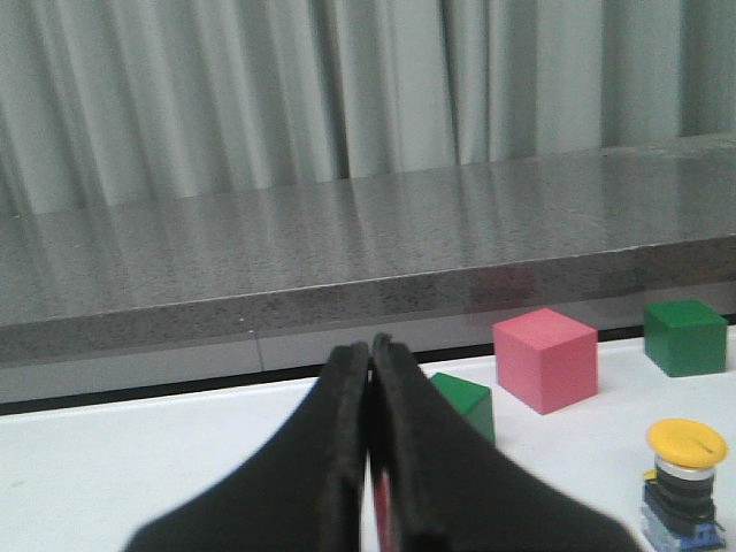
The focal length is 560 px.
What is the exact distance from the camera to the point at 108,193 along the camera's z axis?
117.4 centimetres

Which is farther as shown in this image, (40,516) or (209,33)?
(209,33)

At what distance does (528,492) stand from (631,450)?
40.8cm

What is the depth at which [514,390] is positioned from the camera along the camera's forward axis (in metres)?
0.493

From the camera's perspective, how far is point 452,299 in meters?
0.548

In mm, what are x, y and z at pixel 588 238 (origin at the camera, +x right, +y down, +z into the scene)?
(226, -12, 583)

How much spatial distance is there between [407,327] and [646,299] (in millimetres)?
235

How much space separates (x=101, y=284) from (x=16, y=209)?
2.396ft

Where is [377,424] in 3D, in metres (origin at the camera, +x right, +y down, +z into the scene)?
(0.002, 0.032, 0.105)

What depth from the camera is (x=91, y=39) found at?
1.082m

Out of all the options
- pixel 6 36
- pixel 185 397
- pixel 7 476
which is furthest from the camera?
pixel 6 36

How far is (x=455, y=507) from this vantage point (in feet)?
0.203

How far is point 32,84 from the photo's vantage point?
1103 mm

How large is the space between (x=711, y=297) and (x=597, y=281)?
0.120 meters

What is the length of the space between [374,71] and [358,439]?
3.681ft

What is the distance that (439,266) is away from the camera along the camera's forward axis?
55.2 cm

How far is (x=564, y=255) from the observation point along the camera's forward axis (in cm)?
53.8

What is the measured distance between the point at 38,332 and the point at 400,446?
1.845ft

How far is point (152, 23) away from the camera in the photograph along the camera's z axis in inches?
41.80

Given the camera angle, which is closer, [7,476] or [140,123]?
[7,476]

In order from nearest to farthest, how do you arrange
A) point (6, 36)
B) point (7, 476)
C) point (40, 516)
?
point (40, 516)
point (7, 476)
point (6, 36)

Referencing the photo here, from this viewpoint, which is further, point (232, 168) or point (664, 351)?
point (232, 168)

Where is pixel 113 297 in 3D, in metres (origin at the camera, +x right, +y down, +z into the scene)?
(-0.261, 0.048, 0.580)
